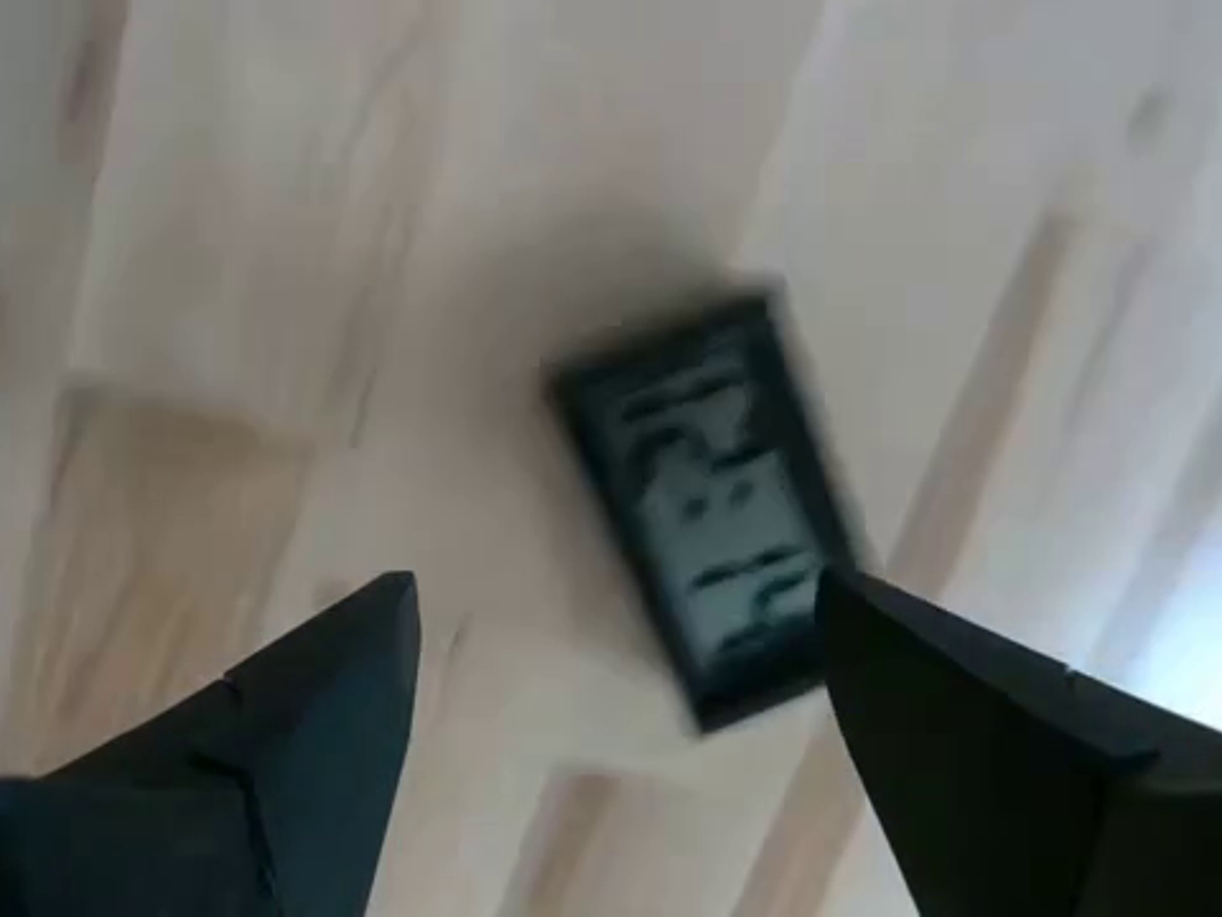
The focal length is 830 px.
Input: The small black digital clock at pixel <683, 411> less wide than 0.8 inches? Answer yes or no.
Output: No.
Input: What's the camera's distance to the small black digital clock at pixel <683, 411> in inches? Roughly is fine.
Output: 5 inches.
